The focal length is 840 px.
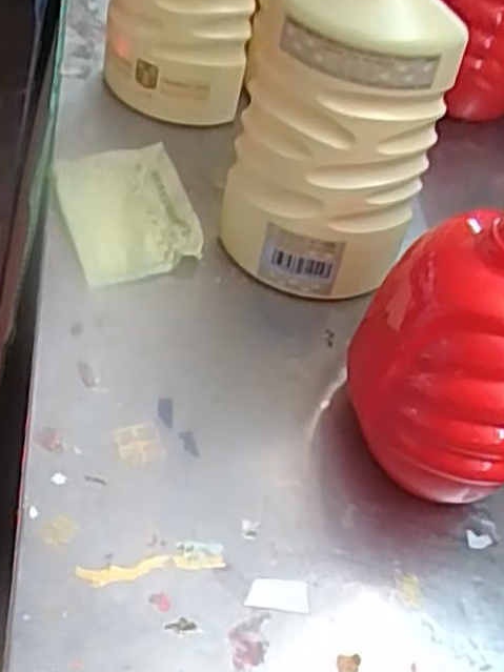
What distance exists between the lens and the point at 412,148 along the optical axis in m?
0.453

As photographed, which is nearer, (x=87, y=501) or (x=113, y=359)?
(x=87, y=501)

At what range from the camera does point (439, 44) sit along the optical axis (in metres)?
0.403

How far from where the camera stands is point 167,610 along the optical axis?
0.376 meters

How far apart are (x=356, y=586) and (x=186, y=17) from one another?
38.2cm

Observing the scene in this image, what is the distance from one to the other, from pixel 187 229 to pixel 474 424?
0.790 ft

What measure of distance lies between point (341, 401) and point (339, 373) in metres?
0.019

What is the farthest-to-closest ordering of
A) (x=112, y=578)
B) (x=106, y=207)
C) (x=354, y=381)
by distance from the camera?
(x=106, y=207) → (x=354, y=381) → (x=112, y=578)

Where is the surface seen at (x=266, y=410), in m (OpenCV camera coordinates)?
(0.008, 0.041, 0.463)

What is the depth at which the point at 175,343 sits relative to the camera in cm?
48.4

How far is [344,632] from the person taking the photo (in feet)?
1.260

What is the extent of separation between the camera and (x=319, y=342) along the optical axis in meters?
0.503

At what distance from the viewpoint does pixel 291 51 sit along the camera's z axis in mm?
426

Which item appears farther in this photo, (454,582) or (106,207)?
(106,207)

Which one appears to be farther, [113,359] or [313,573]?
[113,359]

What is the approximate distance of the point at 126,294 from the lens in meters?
0.509

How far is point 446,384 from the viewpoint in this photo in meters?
0.379

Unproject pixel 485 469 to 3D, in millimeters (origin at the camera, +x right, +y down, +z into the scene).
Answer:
(105, 60, 384)

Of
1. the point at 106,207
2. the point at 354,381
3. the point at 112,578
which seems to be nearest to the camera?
the point at 112,578

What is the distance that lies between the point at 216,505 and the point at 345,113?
0.208 meters

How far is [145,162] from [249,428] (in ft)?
0.743

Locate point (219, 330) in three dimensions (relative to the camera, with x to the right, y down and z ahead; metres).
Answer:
(-0.020, -0.003, 0.501)

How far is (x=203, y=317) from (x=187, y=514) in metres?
0.137
